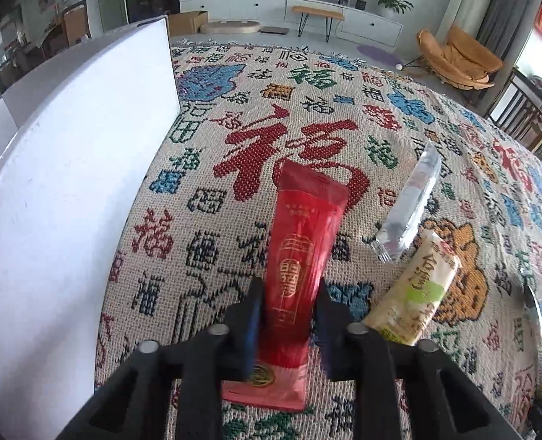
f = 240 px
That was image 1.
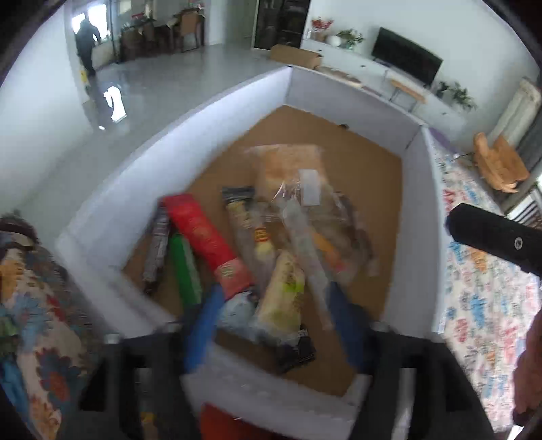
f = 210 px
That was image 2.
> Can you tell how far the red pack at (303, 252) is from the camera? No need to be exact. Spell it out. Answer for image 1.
Eleven centimetres
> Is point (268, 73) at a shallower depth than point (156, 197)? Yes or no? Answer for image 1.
No
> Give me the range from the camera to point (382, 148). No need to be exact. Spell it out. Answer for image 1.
Twenty centimetres
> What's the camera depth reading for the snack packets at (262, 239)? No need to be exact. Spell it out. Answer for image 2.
Twenty-three centimetres
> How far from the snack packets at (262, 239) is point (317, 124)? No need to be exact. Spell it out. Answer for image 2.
Twenty-nine centimetres
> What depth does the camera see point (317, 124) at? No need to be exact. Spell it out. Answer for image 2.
Thirty-eight centimetres
